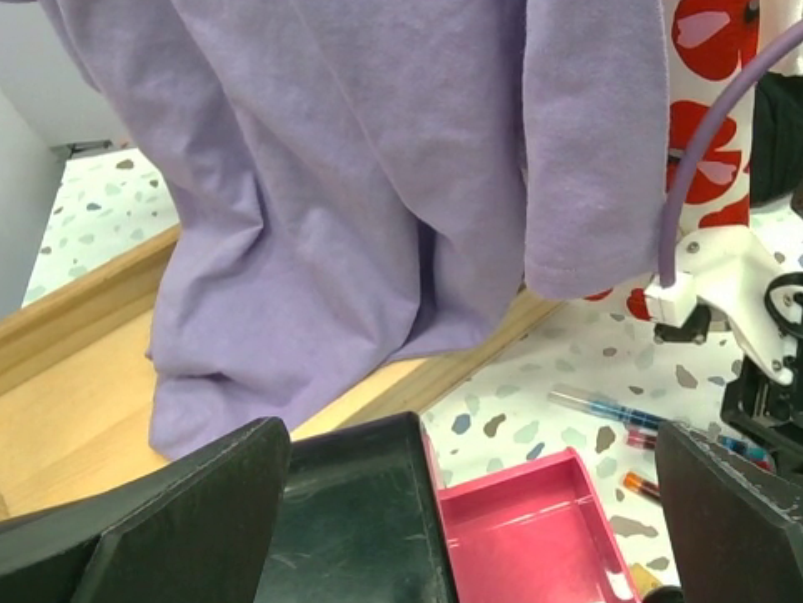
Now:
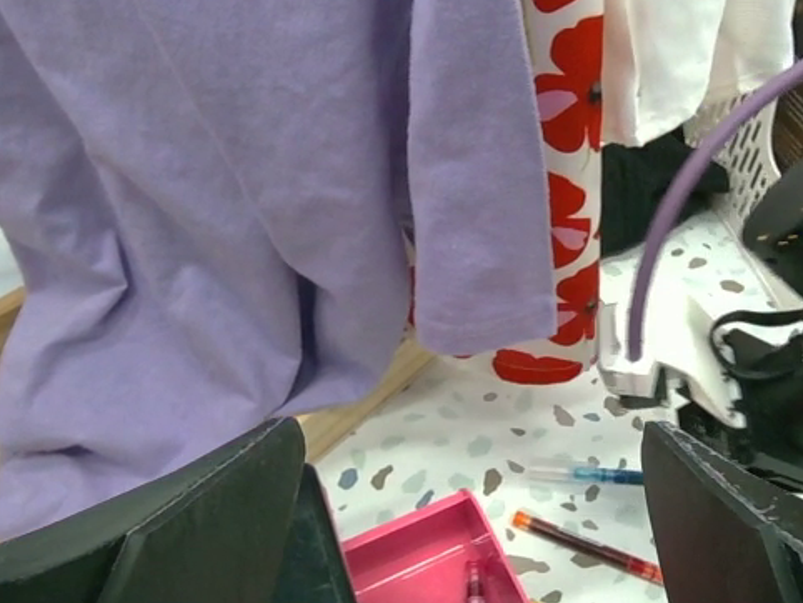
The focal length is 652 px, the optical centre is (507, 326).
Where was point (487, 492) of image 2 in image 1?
[599, 449]
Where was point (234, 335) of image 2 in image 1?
[357, 277]
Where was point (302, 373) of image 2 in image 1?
[420, 317]
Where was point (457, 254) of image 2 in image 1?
[574, 202]
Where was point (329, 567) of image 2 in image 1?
[423, 517]
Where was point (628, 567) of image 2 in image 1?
hidden
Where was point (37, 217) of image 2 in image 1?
[186, 158]
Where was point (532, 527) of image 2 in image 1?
[643, 490]
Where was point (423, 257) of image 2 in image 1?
[534, 200]
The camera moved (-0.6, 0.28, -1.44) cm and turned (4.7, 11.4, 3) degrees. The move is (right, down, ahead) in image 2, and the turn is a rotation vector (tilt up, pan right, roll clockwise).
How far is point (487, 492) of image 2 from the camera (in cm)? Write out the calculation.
Same point in image 1: (599, 449)
Lens distortion: small
With the camera's turn undone = (599, 449) rotated by (-4.7, -11.4, -3) degrees = (477, 502)
Shift in x = 477 - 487 = -10 px
Pixels from centre = 477 - 507 = -30 px
Depth = (focal length · move right - pixels from centre · move ahead) / shift = (652 · (-0.6) - (-30) · (-1.44)) / (-10) = (-391.2 - 43.2) / (-10) = -434.4 / (-10) = 43.4 cm
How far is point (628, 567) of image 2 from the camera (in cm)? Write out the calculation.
Same point in image 1: hidden, so can't triangulate
Depth by eye ≈ 39.9 cm
